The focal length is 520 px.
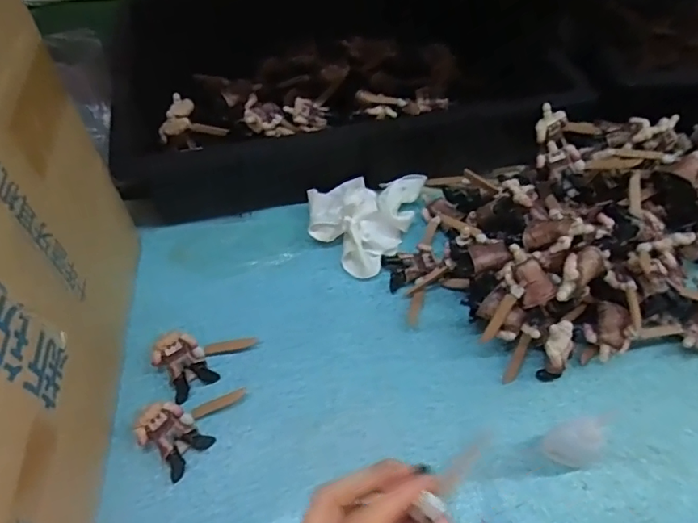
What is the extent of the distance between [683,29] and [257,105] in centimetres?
54.9

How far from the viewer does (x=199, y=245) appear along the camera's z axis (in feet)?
1.60

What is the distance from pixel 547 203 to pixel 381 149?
217 mm

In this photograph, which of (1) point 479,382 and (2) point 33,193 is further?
(1) point 479,382

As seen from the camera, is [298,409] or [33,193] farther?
[298,409]

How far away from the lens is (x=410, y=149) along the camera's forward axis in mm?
596

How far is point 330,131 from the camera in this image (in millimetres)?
558

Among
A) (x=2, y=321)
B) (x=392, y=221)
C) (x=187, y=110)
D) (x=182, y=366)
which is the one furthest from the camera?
(x=187, y=110)

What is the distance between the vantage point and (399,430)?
0.40m

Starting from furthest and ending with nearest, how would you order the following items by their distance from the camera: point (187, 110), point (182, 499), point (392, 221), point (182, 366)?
point (187, 110) > point (392, 221) > point (182, 366) > point (182, 499)

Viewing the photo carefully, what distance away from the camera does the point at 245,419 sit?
1.311 ft

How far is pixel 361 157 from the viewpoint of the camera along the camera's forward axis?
57.2 centimetres

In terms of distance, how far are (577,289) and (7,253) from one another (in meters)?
0.36

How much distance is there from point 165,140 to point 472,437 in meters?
0.40

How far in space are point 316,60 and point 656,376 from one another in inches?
19.43

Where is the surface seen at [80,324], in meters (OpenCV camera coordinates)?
(-0.179, 0.042, 0.345)

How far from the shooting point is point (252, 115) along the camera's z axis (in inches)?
21.31

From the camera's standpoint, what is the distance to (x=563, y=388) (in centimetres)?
41.8

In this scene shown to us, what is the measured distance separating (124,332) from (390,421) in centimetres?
23.3

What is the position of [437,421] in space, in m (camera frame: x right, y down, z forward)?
(0.068, 0.124, 0.399)

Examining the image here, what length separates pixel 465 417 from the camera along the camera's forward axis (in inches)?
15.81

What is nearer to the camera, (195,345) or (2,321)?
(2,321)

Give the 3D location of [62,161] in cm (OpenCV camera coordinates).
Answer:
(-18.7, -6.5, 33.6)
